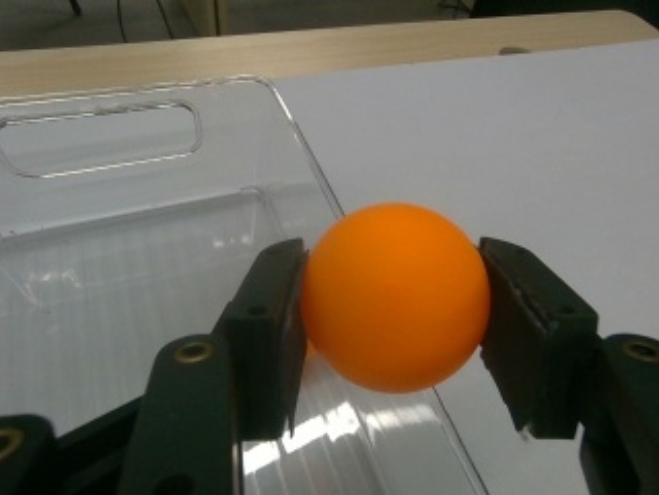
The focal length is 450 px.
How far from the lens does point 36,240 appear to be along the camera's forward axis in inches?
9.31

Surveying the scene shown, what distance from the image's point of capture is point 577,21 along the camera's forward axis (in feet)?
1.71

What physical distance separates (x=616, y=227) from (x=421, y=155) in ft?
0.47

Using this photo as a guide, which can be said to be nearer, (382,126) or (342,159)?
(342,159)

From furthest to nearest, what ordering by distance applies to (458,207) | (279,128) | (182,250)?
1. (458,207)
2. (182,250)
3. (279,128)

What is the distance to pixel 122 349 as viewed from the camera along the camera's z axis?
209 millimetres

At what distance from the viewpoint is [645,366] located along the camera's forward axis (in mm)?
58

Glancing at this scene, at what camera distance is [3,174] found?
0.22 metres

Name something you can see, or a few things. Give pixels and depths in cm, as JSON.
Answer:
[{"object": "tray", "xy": [97, 133], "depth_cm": 23.4}, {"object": "ball", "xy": [392, 300], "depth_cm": 7.0}]

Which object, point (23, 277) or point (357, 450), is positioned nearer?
point (357, 450)

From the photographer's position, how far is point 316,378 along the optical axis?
0.688ft

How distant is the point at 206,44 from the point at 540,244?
32.1 centimetres

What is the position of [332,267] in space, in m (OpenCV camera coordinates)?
(0.001, 0.003, 0.076)

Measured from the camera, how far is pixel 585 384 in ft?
0.22

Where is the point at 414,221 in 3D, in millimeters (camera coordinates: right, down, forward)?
(14, -4, 75)

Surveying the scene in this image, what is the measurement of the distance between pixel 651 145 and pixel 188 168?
36.5 cm

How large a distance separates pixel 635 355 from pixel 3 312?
247 millimetres

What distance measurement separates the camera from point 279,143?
0.23 m
